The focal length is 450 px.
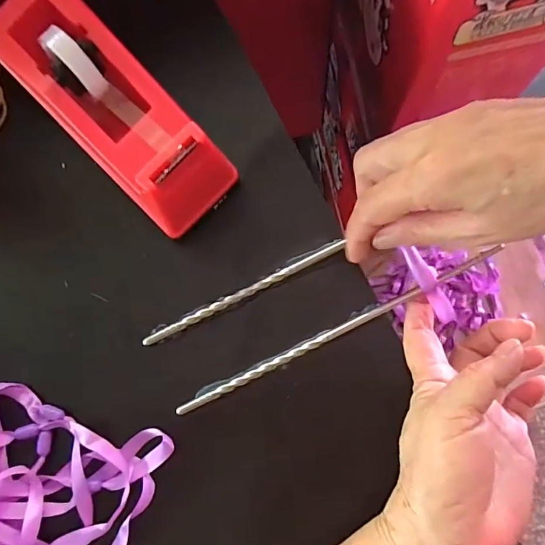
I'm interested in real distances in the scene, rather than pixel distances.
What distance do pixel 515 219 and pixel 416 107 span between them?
0.174m

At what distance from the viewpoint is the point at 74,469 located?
0.266m

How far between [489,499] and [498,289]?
59.6cm

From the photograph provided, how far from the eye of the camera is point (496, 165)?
20.3 cm

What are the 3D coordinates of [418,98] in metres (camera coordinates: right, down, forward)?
(0.103, -0.122, 0.346)

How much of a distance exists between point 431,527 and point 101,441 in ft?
0.639

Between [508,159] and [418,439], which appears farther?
[418,439]

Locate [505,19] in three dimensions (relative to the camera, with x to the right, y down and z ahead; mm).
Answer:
(138, -148, 296)

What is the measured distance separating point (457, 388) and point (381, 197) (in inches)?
4.10

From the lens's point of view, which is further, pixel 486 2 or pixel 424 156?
pixel 486 2

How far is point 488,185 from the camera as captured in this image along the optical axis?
0.205 m

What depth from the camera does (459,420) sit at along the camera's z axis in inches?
8.60

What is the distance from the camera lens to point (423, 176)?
0.713 feet

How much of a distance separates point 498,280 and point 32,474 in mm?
720

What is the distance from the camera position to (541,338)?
0.780m

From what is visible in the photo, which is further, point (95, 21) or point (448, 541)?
point (95, 21)

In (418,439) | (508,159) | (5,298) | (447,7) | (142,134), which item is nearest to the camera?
(508,159)

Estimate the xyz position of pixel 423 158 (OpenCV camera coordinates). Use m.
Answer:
(0.069, -0.051, 0.220)

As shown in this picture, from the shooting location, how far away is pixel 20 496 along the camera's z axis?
269 millimetres

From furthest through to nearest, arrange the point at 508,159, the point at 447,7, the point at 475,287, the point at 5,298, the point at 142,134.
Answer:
the point at 475,287
the point at 5,298
the point at 447,7
the point at 142,134
the point at 508,159

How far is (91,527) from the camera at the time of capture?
262mm

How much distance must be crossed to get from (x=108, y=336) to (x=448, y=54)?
1.044 feet

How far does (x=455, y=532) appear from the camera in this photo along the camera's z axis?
20.6 centimetres
